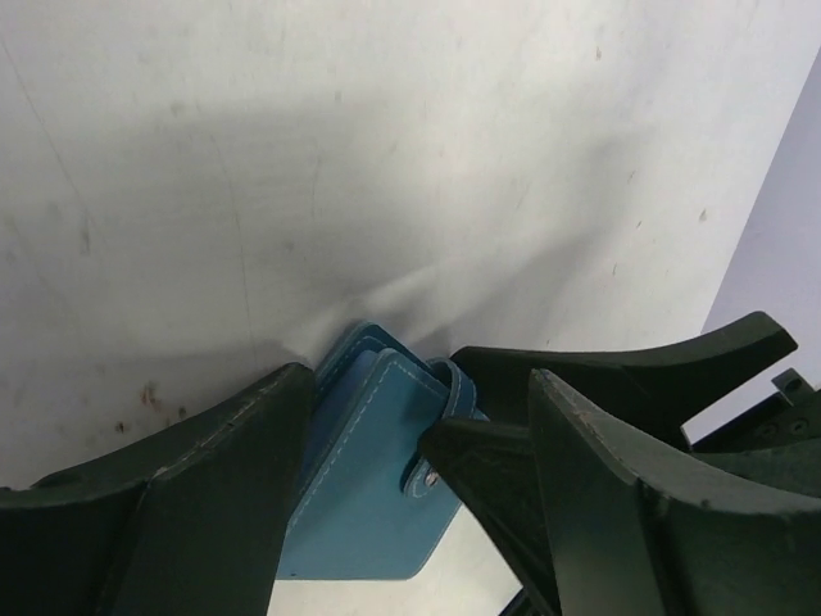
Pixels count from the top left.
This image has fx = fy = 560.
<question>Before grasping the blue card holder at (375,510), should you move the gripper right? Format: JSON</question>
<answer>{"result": false}</answer>
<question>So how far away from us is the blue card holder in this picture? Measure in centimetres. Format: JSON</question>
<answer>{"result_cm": 17.2}</answer>
